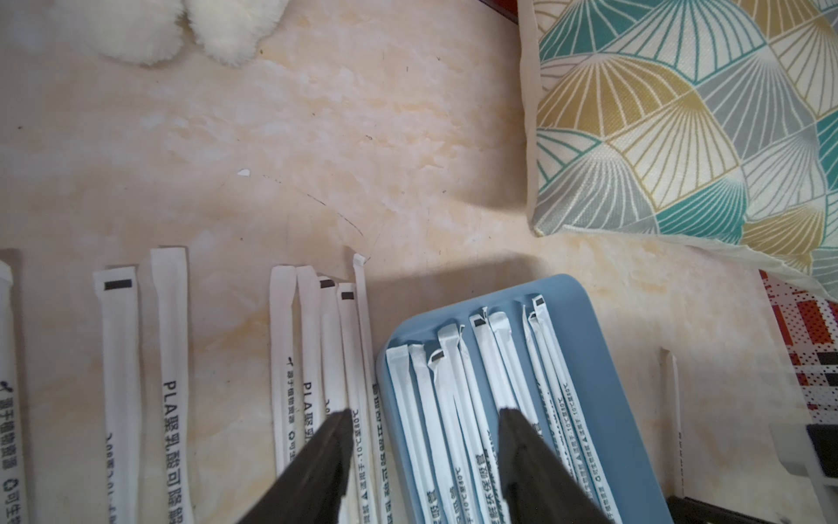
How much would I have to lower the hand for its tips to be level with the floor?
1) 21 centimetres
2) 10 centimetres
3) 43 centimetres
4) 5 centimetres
2
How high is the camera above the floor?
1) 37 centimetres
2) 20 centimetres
2
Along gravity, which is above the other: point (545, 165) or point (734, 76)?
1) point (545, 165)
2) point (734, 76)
2
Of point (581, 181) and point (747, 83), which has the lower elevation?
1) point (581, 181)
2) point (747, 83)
1
